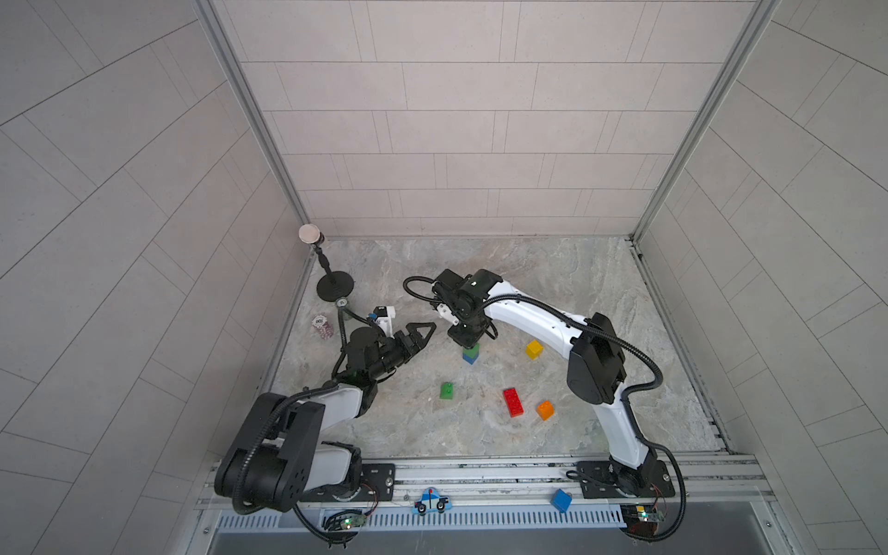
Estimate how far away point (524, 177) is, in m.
1.072
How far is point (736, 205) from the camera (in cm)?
82.4
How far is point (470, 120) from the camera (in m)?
0.925
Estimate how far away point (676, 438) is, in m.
0.798
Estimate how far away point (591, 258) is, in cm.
115.8
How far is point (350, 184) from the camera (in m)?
1.076
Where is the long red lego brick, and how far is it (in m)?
(511, 397), 0.831 m
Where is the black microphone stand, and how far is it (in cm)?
(337, 286), 106.0 cm
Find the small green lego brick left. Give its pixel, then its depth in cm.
(446, 391), 84.6 cm
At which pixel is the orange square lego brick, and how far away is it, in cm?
(546, 410), 82.2 cm
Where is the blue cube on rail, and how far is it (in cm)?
(561, 500), 69.9 cm
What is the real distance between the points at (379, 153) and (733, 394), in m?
1.115
